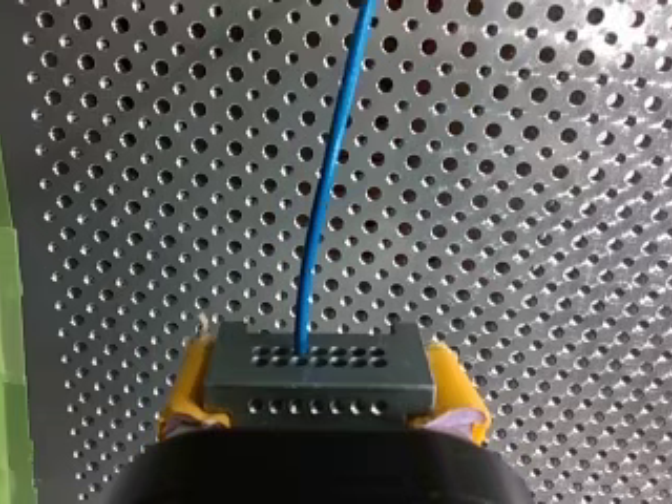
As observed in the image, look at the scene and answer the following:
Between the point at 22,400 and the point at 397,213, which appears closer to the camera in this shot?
the point at 397,213

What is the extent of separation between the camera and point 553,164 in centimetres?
35.4

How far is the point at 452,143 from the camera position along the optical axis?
35.1 cm

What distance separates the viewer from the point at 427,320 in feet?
1.31

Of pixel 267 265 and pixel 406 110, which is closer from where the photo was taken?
pixel 406 110

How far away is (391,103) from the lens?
1.126 ft

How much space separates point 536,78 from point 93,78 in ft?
0.77

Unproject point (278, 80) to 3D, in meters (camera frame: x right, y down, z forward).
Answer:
(-0.031, -0.092, 0.343)

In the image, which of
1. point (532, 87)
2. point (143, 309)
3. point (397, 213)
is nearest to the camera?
point (532, 87)

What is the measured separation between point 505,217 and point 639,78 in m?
0.10

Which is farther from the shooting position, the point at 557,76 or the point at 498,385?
the point at 498,385

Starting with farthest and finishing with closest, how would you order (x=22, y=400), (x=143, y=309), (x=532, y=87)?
(x=22, y=400) → (x=143, y=309) → (x=532, y=87)

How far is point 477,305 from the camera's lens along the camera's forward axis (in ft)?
1.28

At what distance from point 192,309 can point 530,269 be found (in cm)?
20.8

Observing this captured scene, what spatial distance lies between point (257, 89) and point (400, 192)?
0.320ft

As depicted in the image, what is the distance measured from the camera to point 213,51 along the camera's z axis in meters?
0.34

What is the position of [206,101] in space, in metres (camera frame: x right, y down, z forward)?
(-0.070, -0.082, 0.344)

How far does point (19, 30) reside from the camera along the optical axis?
332mm

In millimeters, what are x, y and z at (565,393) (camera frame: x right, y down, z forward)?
(148, 92, 413)

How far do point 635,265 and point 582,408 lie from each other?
10.3 cm

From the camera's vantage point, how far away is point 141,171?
36.0cm

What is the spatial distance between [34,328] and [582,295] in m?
0.34

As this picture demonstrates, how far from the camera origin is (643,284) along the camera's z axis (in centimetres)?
38.2
